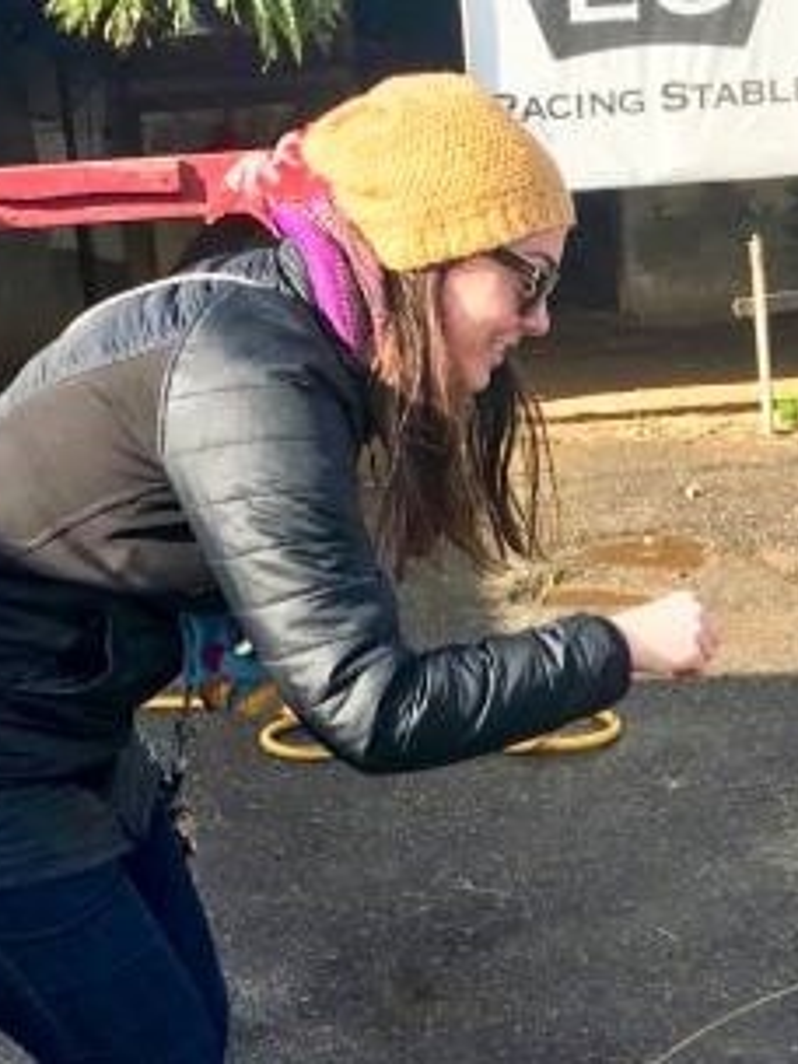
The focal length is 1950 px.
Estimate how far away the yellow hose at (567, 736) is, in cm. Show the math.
Edge pixels: (508, 754), (618, 714)
Actual span ≈ 35.3 cm
Span in pixels = √((618 - 508)² + (754 - 714)²) = 117 px
Distance = focal length · actual span / span in pixels = 1950 · 35.3 / 117 = 588.3 cm
